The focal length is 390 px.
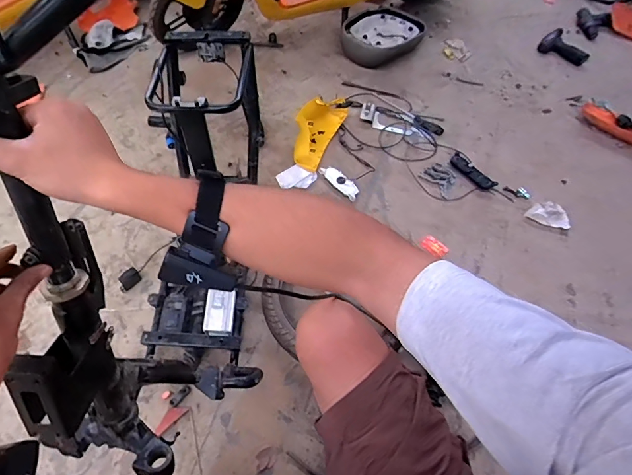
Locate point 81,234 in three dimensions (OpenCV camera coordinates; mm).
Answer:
(-254, -4, 391)

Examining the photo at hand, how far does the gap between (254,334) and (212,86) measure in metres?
1.014

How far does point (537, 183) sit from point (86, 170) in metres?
1.454

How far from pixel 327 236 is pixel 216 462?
28.67 inches

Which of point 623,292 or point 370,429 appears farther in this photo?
point 623,292

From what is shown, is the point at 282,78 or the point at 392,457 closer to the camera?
the point at 392,457

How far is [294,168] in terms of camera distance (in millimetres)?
1234

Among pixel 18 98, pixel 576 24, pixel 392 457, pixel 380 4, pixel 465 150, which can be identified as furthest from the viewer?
pixel 576 24

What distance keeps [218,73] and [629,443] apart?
1525 millimetres

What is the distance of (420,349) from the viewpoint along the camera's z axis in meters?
0.277

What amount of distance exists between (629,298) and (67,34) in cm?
213.4

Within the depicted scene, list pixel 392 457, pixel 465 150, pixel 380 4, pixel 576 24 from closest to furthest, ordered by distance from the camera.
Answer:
1. pixel 392 457
2. pixel 465 150
3. pixel 380 4
4. pixel 576 24

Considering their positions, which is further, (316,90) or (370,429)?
(316,90)

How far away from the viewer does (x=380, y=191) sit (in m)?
1.244

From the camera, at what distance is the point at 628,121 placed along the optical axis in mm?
1651

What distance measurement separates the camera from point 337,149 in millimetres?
1303

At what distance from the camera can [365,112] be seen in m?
1.419

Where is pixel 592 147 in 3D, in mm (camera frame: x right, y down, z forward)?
(1032, -346, 1574)

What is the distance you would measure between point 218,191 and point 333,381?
11.49 inches

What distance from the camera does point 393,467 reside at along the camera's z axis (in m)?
0.471

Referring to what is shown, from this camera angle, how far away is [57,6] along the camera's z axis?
0.728ft

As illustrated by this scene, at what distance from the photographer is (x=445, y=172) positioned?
1340 mm

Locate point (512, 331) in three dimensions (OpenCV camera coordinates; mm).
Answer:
(118, 57, 256)
